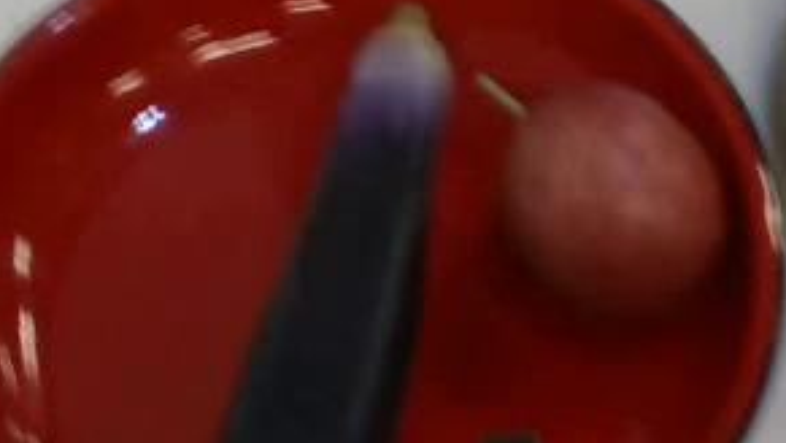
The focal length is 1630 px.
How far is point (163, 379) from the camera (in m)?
0.464
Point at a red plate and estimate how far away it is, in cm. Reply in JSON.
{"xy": [106, 203], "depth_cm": 49.2}
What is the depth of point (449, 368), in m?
0.463
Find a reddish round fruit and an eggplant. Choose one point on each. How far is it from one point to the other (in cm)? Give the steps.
Reddish round fruit: pixel (611, 193), depth ≈ 43.1 cm
Eggplant: pixel (311, 422), depth ≈ 41.4 cm
Gap across the image ≈ 9.6 cm
Depth gap = 43.1 − 41.4 = 1.7 cm
Total distance = √(gap across the image² + depth gap²) = √(9.6² + 1.7²) = 9.7 cm
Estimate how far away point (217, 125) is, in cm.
50.5
